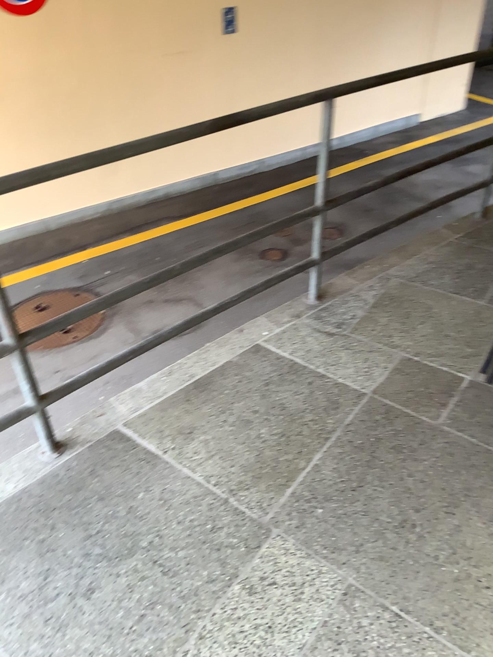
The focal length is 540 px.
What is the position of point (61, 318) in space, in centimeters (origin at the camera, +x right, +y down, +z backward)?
(-55, -1, -162)

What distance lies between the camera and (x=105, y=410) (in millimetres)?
2000

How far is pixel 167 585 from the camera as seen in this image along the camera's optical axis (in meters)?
1.47

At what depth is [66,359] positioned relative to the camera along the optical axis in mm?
3600

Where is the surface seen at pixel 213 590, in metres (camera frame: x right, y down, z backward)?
(-0.09, 0.72, -1.45)

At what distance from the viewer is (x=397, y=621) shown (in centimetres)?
138

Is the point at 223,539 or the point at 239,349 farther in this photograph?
the point at 239,349

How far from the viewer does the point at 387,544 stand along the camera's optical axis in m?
1.55

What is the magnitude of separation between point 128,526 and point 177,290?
9.27 ft

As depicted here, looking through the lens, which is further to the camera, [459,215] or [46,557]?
[459,215]

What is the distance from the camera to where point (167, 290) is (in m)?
4.36

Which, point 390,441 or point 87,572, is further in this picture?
point 390,441

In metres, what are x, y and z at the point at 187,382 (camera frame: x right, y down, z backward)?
(-0.23, 0.24, -2.14)

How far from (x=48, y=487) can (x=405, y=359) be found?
4.64 feet

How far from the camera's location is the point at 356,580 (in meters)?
1.47

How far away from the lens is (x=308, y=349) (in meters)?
2.27

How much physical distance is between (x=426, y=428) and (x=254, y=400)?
0.62 meters

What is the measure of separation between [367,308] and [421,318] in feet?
0.80

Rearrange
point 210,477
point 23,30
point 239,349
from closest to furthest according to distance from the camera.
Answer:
point 210,477
point 239,349
point 23,30

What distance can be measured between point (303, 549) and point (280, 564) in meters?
0.08

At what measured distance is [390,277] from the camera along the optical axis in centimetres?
274

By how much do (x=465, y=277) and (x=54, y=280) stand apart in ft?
10.0

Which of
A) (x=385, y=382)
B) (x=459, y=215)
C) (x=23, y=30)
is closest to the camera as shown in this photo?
(x=385, y=382)
